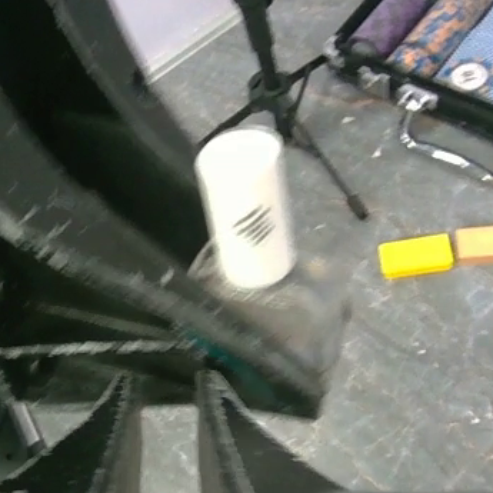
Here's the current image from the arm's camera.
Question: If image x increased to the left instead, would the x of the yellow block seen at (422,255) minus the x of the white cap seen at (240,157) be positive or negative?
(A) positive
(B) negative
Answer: (B) negative

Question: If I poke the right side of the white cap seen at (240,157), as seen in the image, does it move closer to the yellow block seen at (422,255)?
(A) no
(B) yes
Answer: (A) no

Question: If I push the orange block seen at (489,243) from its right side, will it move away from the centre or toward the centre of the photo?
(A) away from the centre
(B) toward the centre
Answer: (B) toward the centre

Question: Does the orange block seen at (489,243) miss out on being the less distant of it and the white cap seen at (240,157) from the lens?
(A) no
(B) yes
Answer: (B) yes

